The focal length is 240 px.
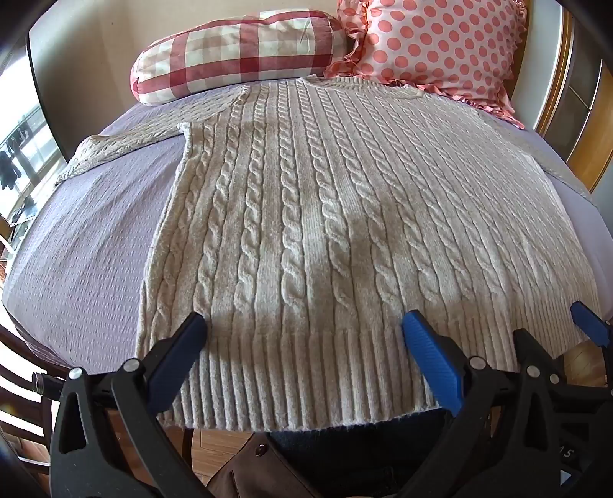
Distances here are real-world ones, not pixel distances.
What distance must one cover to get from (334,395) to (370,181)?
0.148 meters

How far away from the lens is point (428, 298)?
0.118 metres

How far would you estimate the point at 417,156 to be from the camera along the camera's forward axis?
19.7 cm

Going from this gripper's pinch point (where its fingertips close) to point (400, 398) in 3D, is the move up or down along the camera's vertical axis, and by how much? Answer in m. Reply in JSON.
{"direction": "down", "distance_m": 0.035}

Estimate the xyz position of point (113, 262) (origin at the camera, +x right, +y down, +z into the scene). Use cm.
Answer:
(-15.7, 0.7, 14.3)

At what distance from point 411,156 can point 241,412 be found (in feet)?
0.781

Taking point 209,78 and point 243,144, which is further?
point 209,78

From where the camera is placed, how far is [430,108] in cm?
29.1

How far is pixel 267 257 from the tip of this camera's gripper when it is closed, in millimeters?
39

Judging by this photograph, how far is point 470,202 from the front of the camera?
0.164 metres

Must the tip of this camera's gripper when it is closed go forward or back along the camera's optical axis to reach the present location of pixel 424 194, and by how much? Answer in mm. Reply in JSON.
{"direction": "forward", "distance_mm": 35}

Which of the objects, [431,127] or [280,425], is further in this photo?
[431,127]

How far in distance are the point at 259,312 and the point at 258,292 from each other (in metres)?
0.011

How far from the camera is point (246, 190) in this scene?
0.536 ft

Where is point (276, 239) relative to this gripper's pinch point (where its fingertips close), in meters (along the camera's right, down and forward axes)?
(-0.018, -0.042, 0.008)

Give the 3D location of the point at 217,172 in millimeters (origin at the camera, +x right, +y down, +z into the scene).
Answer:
(-76, -68, 180)

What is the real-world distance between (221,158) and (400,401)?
0.224m

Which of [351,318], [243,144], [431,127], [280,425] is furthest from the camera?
[431,127]

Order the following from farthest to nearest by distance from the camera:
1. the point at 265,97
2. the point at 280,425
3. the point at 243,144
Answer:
1. the point at 265,97
2. the point at 243,144
3. the point at 280,425

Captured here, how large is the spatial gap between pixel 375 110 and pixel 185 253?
0.906 ft

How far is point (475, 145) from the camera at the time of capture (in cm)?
23.0

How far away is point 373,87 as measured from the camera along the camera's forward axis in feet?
1.091

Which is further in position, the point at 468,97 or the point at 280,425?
the point at 468,97

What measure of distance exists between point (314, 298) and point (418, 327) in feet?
0.174

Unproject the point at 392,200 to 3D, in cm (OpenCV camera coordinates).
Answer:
(6.1, -3.8, 16.0)

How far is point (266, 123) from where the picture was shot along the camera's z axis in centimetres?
22.8

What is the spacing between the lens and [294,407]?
9.1 cm
